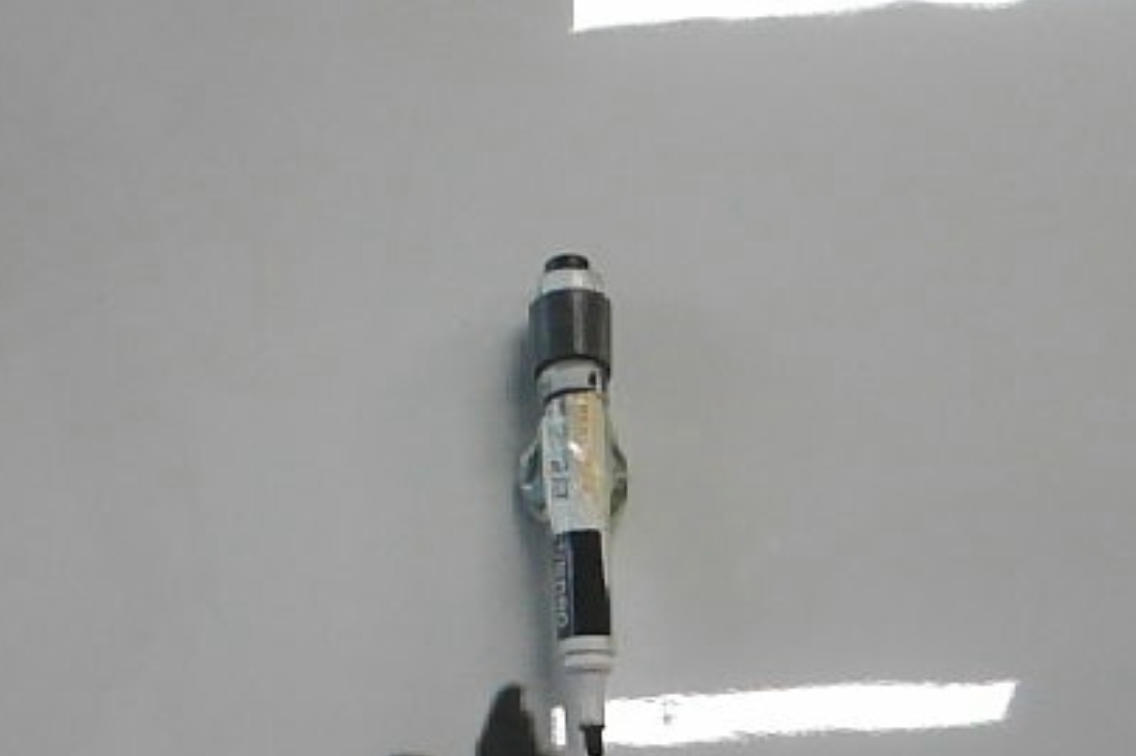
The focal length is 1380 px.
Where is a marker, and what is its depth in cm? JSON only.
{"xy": [572, 467], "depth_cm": 35.3}
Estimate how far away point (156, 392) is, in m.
0.382
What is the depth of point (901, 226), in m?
0.390
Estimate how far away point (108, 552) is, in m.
0.375
